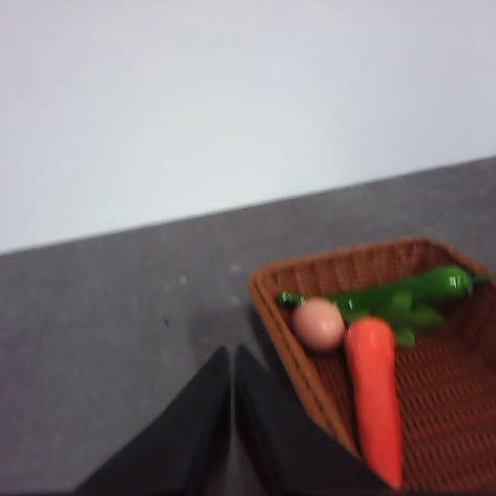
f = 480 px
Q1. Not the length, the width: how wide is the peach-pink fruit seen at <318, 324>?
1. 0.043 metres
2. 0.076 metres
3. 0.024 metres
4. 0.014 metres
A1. 1

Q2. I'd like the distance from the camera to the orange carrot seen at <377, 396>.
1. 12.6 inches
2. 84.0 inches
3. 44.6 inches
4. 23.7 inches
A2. 1

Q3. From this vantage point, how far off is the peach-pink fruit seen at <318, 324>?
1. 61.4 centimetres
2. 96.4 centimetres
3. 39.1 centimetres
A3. 3

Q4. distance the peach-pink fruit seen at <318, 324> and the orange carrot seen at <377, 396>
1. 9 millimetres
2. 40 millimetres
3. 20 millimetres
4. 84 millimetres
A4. 4

